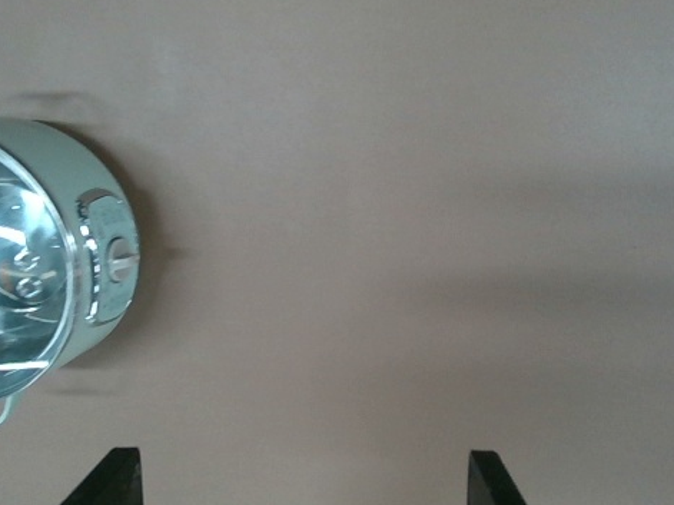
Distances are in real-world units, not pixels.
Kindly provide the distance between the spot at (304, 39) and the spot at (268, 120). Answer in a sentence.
The actual distance between the spot at (304, 39) and the spot at (268, 120) is close to 8.3 cm.
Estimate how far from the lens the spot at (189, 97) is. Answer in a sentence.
From where the picture was taken, the spot at (189, 97) is about 54.7 cm away.
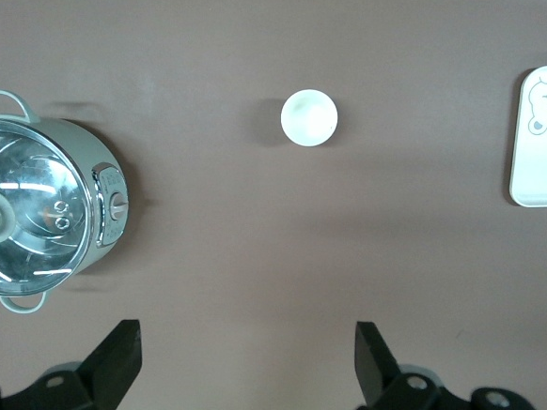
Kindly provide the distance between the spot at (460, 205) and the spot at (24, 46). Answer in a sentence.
The actual distance between the spot at (460, 205) and the spot at (24, 46) is close to 74.4 cm.
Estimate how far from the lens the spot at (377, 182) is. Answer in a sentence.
From where the picture was taken, the spot at (377, 182) is about 60.2 cm away.
